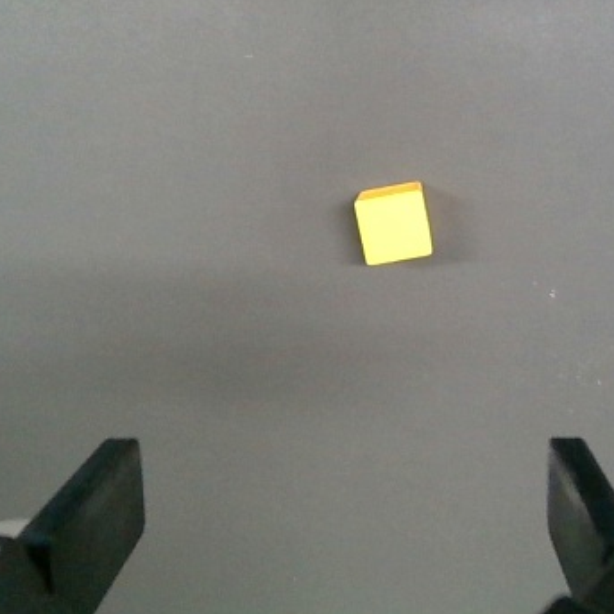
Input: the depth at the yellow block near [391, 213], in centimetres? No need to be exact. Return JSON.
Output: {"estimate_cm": 51}
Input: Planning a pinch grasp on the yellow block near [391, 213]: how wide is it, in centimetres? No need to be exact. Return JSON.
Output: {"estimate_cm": 5}
